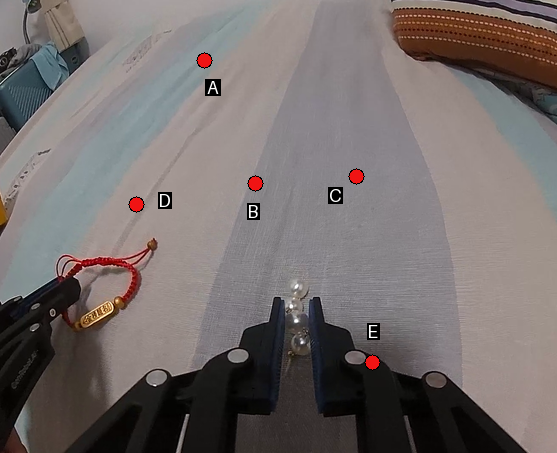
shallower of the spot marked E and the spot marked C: the spot marked E
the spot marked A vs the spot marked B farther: the spot marked A
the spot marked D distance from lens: 209 mm
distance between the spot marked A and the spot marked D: 389 mm
